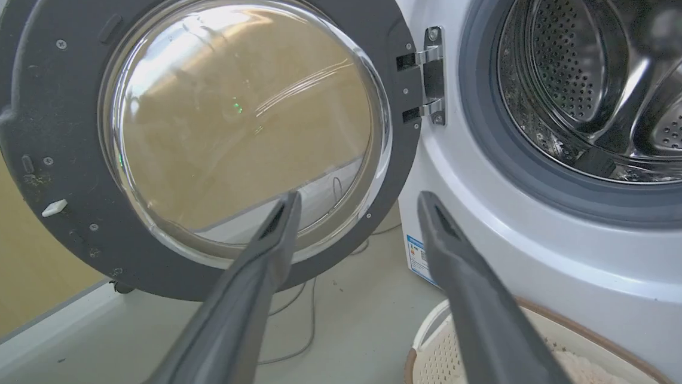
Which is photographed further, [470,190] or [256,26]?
[470,190]

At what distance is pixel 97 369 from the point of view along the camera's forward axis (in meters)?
0.676

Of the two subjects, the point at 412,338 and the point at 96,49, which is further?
the point at 412,338

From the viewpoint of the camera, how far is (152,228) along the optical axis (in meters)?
0.322

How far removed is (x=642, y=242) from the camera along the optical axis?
297 mm

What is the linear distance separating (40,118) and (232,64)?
6.78 inches

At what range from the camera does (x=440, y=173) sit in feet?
1.566

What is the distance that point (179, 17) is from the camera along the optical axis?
26.2 cm

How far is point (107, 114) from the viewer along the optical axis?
270 millimetres

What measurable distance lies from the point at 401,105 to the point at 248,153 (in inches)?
8.35

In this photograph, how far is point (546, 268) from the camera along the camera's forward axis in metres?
0.394

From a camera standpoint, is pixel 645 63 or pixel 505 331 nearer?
pixel 505 331

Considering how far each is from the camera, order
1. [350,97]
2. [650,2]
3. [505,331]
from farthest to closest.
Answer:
[650,2] > [350,97] > [505,331]

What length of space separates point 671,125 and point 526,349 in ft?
2.413

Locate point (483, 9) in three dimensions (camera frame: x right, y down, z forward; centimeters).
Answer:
(16.8, -21.5, 32.5)

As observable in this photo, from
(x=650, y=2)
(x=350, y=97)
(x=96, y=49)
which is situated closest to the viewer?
(x=96, y=49)

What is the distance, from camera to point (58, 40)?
0.236 meters

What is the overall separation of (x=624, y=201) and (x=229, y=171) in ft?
1.463

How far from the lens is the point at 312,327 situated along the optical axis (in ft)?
2.180

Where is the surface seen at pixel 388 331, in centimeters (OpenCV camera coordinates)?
(10.1, 29.2, 61.5)

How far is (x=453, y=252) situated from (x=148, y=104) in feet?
1.019

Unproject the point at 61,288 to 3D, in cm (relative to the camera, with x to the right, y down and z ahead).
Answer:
(-77.6, 26.7, 81.2)

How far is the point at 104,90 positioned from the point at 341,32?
0.240 m
